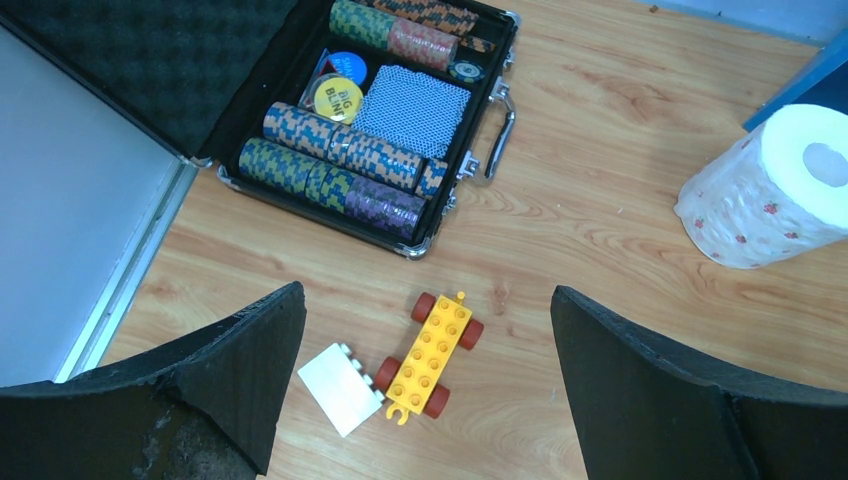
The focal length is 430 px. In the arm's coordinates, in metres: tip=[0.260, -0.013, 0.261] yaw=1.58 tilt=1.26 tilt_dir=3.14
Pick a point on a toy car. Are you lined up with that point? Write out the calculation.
Toy car: at (430, 355)
Where the gripper would land if it went straight down: (417, 362)
Gap right in the image ≈ 0.011 m
Gap up in the image ≈ 0.006 m
Image right, in the arm's axes = (cos(yaw), sin(yaw)) = (cos(1.58), sin(1.58)) = (-0.009, 1.000)
Image up, in the arm's axes = (-sin(yaw), cos(yaw)) = (-1.000, -0.009)
Move = gap right × image right + gap up × image up = 0.011 × (-0.009, 1.000) + 0.006 × (-1.000, -0.009) = (-0.006, 0.011) m
Target = tip + move = (0.260, -0.013) + (-0.006, 0.011) = (0.254, -0.002) m
Length of the move = √((-0.006)² + 0.011²) = 0.013 m
Lined up (within 0.02 m)? 0.013 < 0.02, so yes
